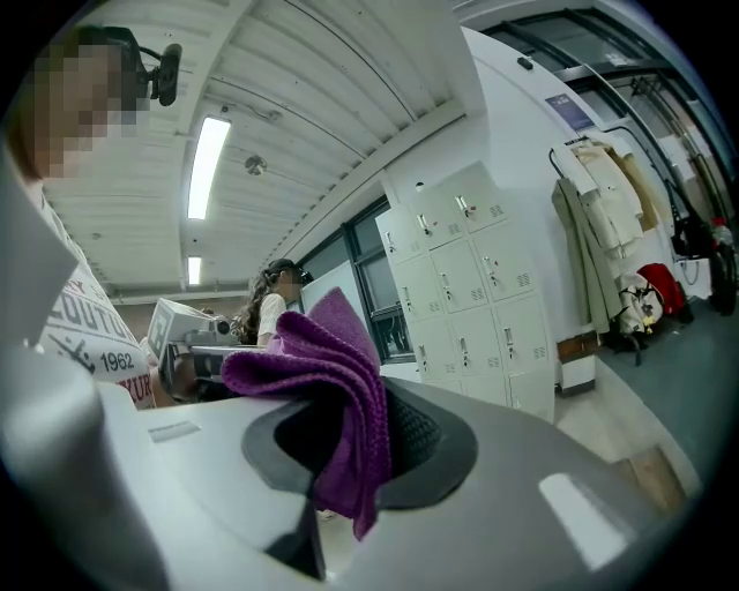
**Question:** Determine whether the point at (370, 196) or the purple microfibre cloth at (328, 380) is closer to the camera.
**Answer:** The point at (370, 196) and the purple microfibre cloth at (328, 380) differ in depth, and the closer of them is the purple microfibre cloth at (328, 380).

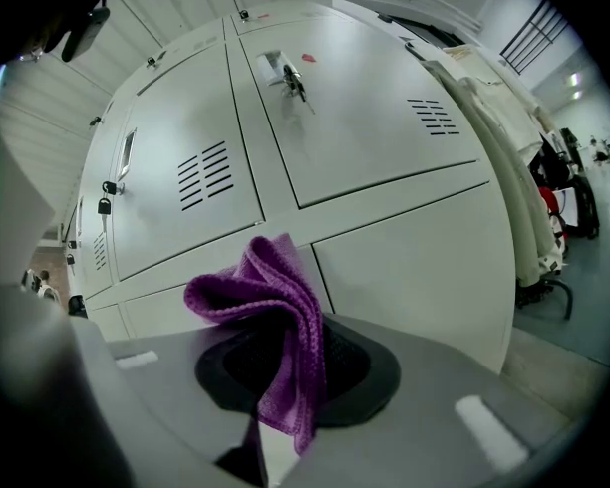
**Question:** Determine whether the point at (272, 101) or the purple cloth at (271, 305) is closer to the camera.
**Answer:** The point at (272, 101) and the purple cloth at (271, 305) differ in depth, and the closer of them is the purple cloth at (271, 305).

